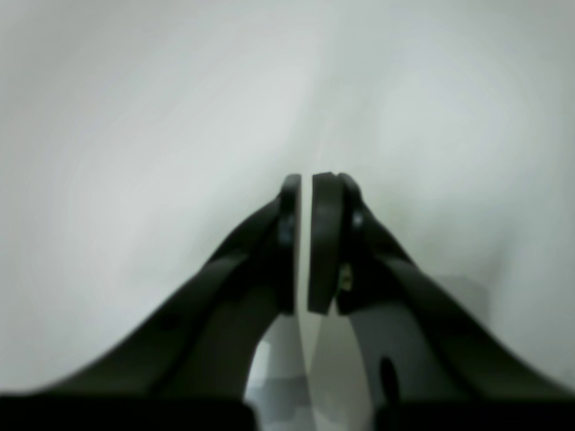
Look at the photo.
Seen from the camera, the spot at column 426, row 211 lies at a depth of 17.5 centimeters.
Seen from the camera, the spot at column 218, row 221 lies at a depth of 17.5 centimeters.
Seen from the camera, the spot at column 72, row 148 lies at a depth of 18.1 centimeters.
Seen from the camera, the spot at column 2, row 188 lies at a depth of 17.8 centimeters.
Seen from the camera, the spot at column 294, row 355 lies at a depth of 16.4 centimeters.
Seen from the camera, the spot at column 547, row 145 lies at a depth of 18.0 centimeters.
The depth of the spot at column 199, row 215 is 17.5 centimeters.
